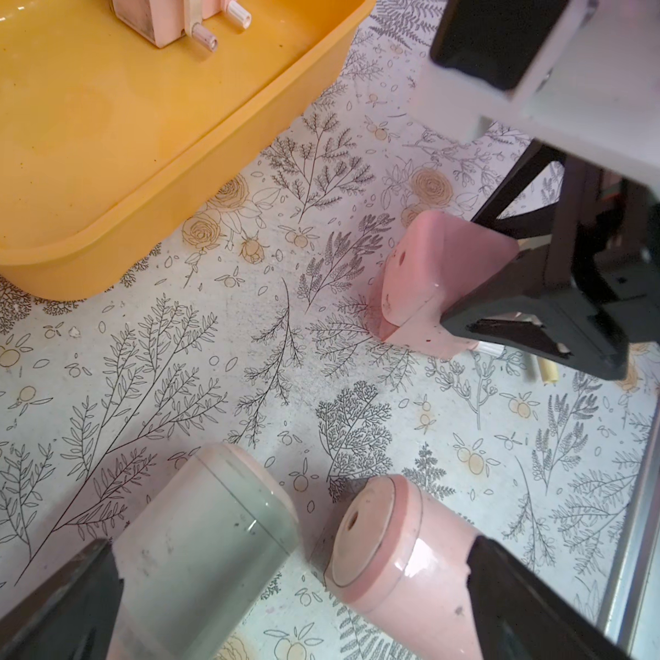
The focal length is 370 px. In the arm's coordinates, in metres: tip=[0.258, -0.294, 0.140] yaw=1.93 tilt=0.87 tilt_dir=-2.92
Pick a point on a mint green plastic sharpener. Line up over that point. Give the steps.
Mint green plastic sharpener: pixel (205, 532)
Spot straight below the gripper: (282, 534)
Gap right in the picture ~ -0.026 m
Gap up in the picture ~ 0.001 m
Picture right, in the arm's axes = (cos(yaw), sin(yaw)) = (cos(1.93), sin(1.93)) = (-0.352, 0.936)
Picture up, in the arm's axes = (-sin(yaw), cos(yaw)) = (-0.936, -0.352)
Move = gap right * picture right + gap up * picture up = -0.026 * (-0.352, 0.936) + 0.001 * (-0.936, -0.352) = (0.008, -0.025) m
Target = tip + move = (0.258, -0.294) + (0.008, -0.025) = (0.266, -0.319) m
Length of the move = sqrt(0.008**2 + (-0.025)**2) = 0.026 m
Lined up before the move (within 0.02 m)? 0.026 >= 0.02, so no
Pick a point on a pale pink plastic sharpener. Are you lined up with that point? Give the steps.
Pale pink plastic sharpener: pixel (390, 548)
Spot straight below the gripper: (282, 534)
Gap right in the picture ~ 0.040 m
Gap up in the picture ~ -0.005 m
Picture right, in the arm's axes = (cos(yaw), sin(yaw)) = (cos(1.93), sin(1.93)) = (-0.352, 0.936)
Picture up, in the arm's axes = (-sin(yaw), cos(yaw)) = (-0.936, -0.352)
Move = gap right * picture right + gap up * picture up = 0.040 * (-0.352, 0.936) + (-0.005) * (-0.936, -0.352) = (-0.009, 0.039) m
Target = tip + move = (0.258, -0.294) + (-0.009, 0.039) = (0.249, -0.255) m
Length of the move = sqrt((-0.009)**2 + 0.039**2) = 0.040 m
Lined up (within 0.02 m)? 0.040 >= 0.02, so no
